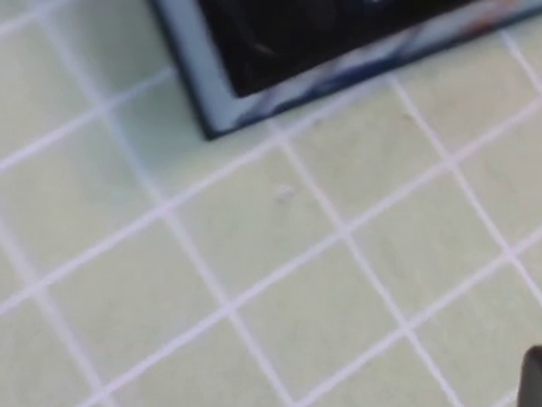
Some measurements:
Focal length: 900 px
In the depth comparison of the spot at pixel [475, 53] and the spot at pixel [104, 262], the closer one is the spot at pixel [104, 262].
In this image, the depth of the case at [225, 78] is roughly 28.0 centimeters.
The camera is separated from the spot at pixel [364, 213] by 31.7 centimeters.
